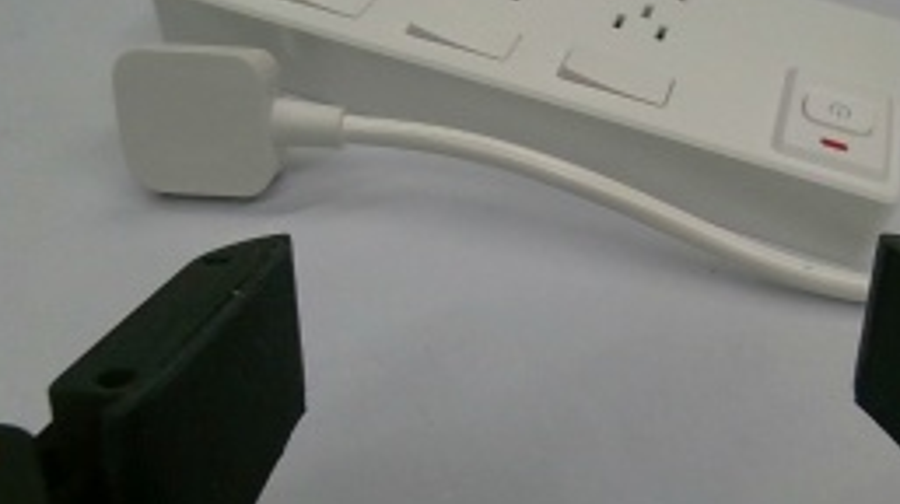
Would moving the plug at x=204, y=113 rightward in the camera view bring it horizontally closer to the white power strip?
yes
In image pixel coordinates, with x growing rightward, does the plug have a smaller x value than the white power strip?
yes
